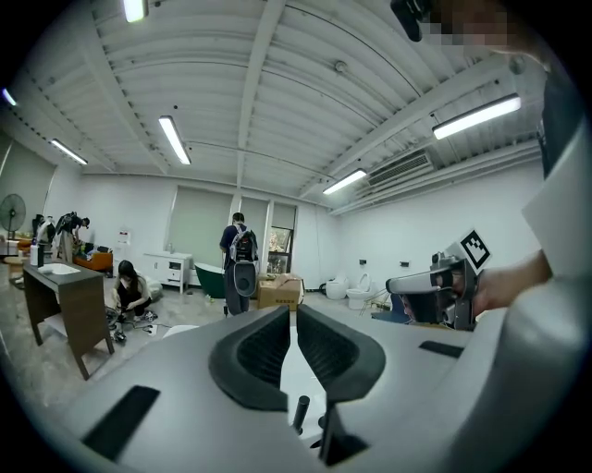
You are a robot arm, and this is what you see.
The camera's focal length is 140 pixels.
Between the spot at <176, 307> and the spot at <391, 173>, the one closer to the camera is the spot at <176, 307>.
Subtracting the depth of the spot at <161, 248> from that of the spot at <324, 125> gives -1.04 metres.
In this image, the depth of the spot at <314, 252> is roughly 4.25 metres.
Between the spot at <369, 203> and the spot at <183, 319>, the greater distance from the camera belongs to the spot at <369, 203>.
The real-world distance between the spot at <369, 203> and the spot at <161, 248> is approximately 5.41 metres.
